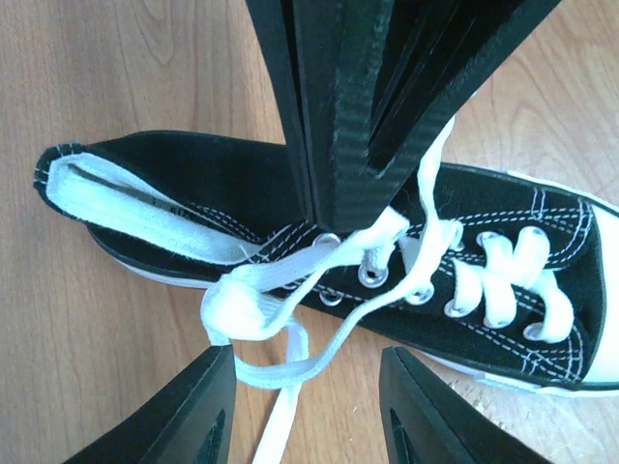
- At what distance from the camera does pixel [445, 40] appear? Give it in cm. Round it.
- approx. 8 centimetres
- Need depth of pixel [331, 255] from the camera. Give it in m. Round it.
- approx. 0.10 metres
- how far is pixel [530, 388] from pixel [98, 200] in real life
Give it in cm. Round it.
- approx. 17 centimetres
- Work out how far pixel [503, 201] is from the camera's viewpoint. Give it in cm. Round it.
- approx. 15 centimetres
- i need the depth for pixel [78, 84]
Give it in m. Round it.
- approx. 0.19 metres
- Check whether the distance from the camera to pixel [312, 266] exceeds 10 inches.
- no
